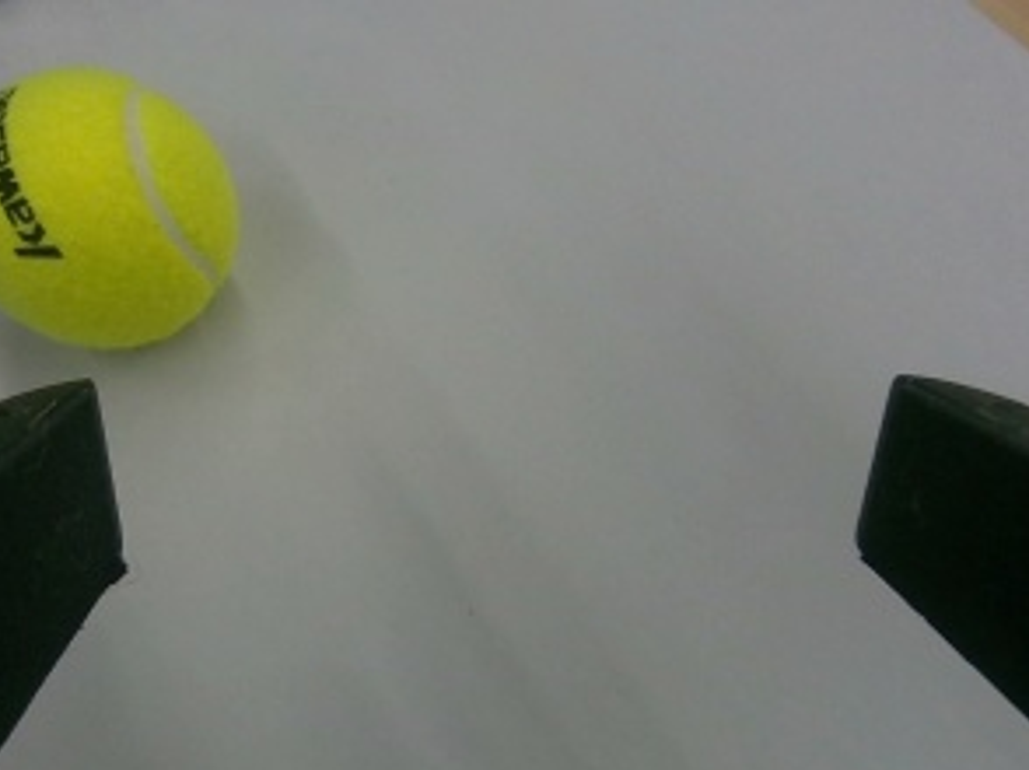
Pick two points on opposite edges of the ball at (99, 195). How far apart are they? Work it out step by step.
Physical size ≈ 6.3 cm
Edges: (33, 328), (152, 91)
Apparent size = √((152 - 33)² + (328 - 91)²) = 265 px
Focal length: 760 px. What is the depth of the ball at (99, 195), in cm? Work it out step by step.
Depth = focal length · physical size / apparent size = 760 · 6.3 / 265 = 18.1 cm
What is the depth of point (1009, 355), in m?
0.233
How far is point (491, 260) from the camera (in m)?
0.235
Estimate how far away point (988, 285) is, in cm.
24.3
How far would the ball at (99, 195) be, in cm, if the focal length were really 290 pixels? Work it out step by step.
Depth = focal length · physical size / apparent size = 290 · 6.3 / 265 = 6.9 cm
